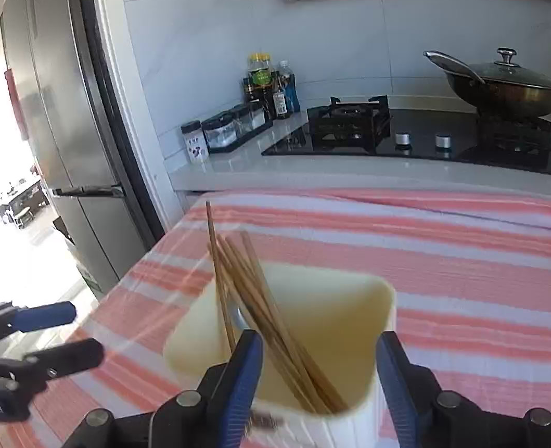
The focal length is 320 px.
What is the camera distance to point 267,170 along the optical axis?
0.678m

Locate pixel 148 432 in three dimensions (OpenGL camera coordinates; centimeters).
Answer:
(-3.7, -5.5, -6.9)

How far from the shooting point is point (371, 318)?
0.802 ft

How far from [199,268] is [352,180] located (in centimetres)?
31.0

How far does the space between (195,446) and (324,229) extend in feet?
1.565

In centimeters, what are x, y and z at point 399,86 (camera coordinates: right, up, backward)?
(39.5, 46.8, -94.0)

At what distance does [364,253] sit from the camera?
17.84 inches

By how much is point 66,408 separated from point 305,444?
1.156 ft

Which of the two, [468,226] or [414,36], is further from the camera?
[414,36]

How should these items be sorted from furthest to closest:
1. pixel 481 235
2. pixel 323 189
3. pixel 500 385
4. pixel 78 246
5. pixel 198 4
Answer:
pixel 78 246 > pixel 198 4 > pixel 323 189 > pixel 481 235 > pixel 500 385

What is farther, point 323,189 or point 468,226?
point 323,189

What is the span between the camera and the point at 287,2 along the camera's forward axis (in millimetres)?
950

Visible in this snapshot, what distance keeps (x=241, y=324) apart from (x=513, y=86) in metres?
0.640

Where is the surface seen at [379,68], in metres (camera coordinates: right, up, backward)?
(0.329, 0.529, -0.941)

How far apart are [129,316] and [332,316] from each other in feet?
1.131

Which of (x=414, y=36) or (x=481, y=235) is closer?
(x=481, y=235)

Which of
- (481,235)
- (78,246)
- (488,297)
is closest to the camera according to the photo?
(488,297)

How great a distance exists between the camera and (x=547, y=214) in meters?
0.374

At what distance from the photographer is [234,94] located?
1015 millimetres

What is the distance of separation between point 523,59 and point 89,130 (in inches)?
52.11

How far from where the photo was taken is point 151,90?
73.6cm

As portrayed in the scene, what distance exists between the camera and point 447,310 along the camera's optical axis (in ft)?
1.066

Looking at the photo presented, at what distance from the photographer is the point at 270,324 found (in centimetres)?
26.9
